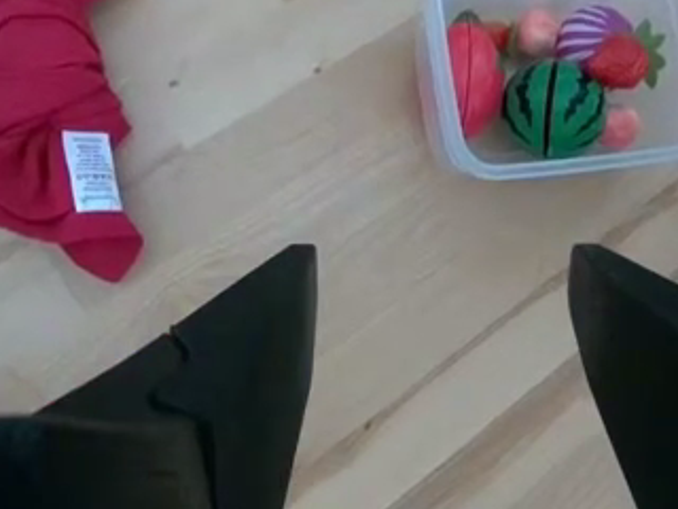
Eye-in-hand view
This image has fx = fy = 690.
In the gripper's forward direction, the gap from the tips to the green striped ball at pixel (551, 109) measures 27.9 cm.
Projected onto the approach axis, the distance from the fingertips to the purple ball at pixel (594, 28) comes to 33.1 cm.
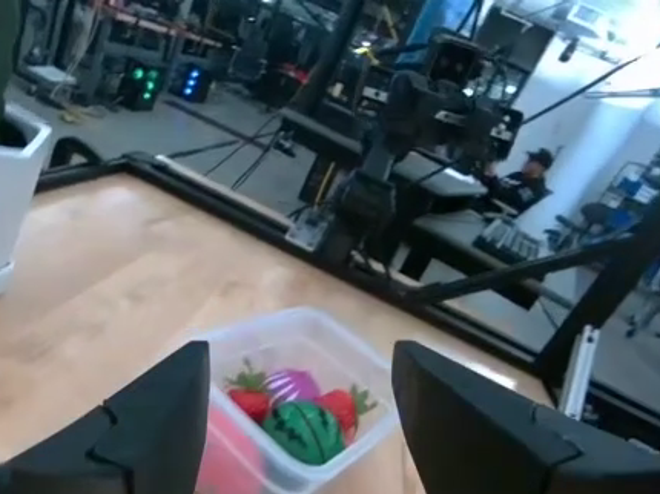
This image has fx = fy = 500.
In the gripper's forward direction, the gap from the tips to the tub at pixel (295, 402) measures 20.4 cm.
